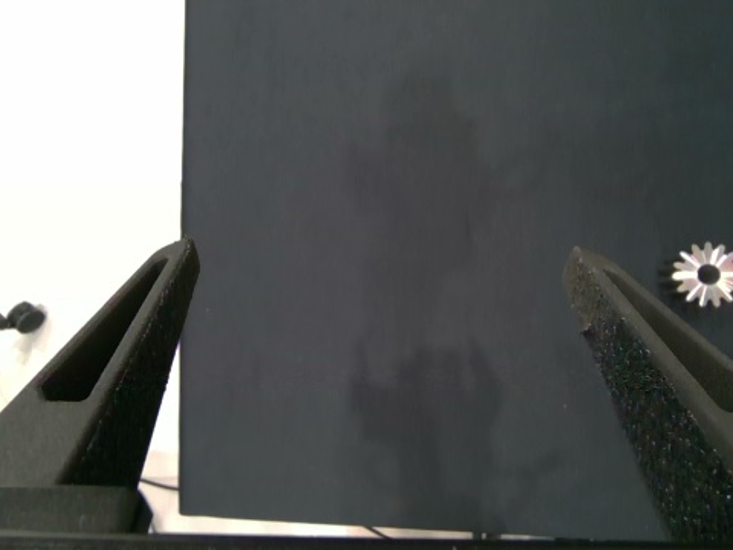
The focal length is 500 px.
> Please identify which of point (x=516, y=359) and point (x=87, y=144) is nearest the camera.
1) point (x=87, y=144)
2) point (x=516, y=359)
2
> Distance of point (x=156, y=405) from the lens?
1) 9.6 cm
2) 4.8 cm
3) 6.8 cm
1
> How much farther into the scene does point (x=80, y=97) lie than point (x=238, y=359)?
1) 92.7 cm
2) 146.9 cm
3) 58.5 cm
1
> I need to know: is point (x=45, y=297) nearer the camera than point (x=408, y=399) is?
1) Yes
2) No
2
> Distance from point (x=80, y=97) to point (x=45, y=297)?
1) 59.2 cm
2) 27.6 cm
1
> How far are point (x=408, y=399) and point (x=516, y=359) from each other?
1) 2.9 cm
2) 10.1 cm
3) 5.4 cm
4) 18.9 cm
2
